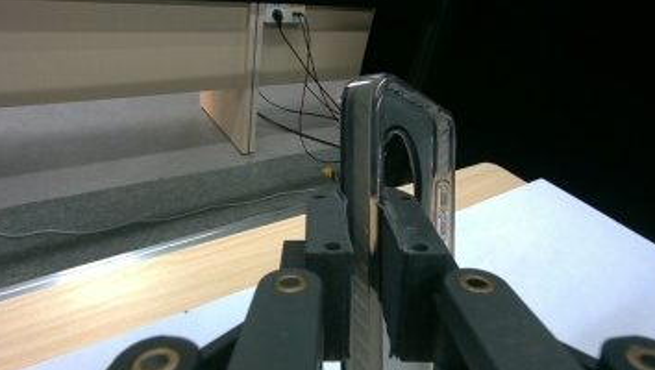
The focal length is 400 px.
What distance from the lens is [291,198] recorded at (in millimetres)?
1653

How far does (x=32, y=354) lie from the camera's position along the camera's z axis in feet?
1.087

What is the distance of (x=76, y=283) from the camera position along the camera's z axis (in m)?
0.396

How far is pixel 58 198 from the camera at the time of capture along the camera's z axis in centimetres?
146.2

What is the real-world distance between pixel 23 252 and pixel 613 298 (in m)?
1.511

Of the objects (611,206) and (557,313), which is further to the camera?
(611,206)

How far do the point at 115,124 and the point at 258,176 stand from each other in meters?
0.805

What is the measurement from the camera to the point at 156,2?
4.434 ft

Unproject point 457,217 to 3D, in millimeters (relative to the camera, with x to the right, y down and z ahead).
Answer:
(177, 44, 545)

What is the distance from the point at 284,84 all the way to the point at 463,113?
78.1cm

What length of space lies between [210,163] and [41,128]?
2.723 ft

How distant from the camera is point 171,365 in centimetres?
5.4

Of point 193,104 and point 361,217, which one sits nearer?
point 361,217

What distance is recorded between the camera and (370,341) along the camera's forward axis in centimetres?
9.8

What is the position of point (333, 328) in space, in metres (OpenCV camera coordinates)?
(0.001, 0.030, 0.082)

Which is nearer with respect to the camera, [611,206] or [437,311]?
[437,311]

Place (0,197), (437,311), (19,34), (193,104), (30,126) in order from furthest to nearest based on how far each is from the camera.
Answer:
1. (193,104)
2. (30,126)
3. (0,197)
4. (19,34)
5. (437,311)

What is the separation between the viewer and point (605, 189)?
104.9 centimetres

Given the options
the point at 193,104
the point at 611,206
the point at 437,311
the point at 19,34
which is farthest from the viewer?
the point at 193,104

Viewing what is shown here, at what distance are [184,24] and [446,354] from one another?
1.584 metres

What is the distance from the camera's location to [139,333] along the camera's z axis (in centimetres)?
33.7

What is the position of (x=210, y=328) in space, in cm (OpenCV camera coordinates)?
(-10.2, 12.5, 34.6)

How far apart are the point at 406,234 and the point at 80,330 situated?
0.380 metres
